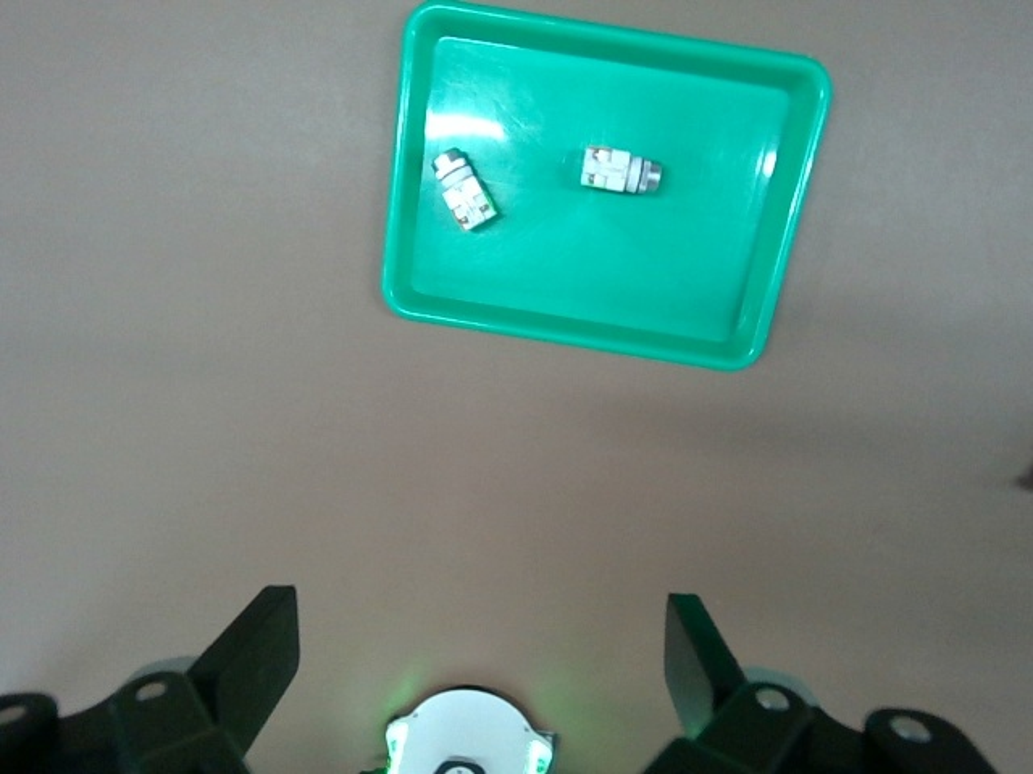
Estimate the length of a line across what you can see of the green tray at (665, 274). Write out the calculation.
True span ≈ 33.5 cm
Edges: (395, 155), (798, 218)
Span in the image = √((798 − 395)² + (218 − 155)²) = 408 px
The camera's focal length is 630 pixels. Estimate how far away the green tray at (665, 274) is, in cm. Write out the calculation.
Distance from the camera = focal length × true span ÷ span in the image = 630 × 33.5 ÷ 408 = 51.7 cm
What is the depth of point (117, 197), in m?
0.556
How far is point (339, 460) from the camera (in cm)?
62.2
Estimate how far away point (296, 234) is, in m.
0.559
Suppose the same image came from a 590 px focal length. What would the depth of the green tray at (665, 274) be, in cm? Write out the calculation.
Distance from the camera = focal length × true span ÷ span in the image = 590 × 33.5 ÷ 408 = 48.4 cm
